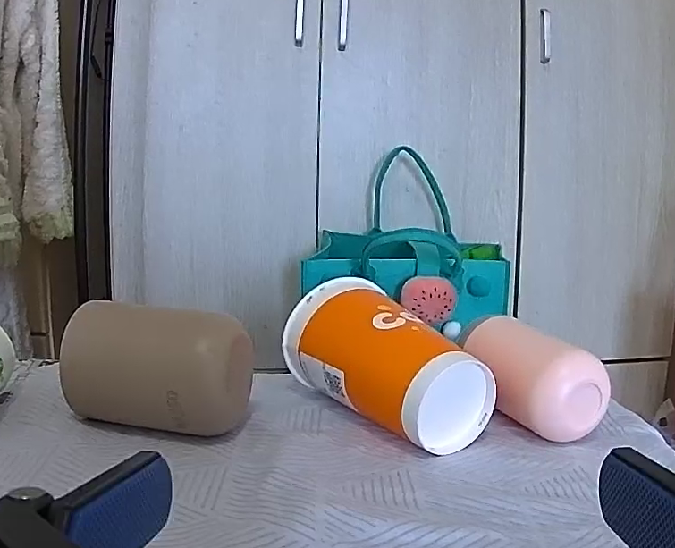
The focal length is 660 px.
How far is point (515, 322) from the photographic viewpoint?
0.44 meters

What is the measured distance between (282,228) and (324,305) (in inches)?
26.17

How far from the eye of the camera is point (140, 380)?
0.37 metres

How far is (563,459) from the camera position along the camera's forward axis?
0.36 meters

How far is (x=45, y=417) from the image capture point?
393mm

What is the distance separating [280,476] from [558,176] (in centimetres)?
93.4

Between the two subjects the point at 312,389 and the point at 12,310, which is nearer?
the point at 312,389

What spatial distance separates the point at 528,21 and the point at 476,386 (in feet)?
2.98

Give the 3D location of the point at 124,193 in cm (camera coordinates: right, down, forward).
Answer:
(-35.4, -13.5, 106.8)

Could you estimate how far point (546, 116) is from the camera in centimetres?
110.6

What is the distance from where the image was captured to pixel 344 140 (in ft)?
3.56

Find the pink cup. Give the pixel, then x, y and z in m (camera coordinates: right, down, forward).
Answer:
(541,381), at (0.119, 0.062, 0.375)

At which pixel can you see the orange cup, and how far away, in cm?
(389,367), 37.7 cm

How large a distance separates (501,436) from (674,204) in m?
0.96

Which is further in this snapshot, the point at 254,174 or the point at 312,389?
the point at 254,174

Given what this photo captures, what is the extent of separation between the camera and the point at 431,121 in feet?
3.58

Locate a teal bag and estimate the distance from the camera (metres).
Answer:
(407, 265), 0.914 metres

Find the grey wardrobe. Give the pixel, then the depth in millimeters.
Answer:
(402, 41), 1068 millimeters

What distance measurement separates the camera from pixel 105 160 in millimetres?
1063

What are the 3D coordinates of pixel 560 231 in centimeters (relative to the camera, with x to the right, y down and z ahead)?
(39.3, -7.9, 113.8)

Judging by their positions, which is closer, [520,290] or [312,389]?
[312,389]
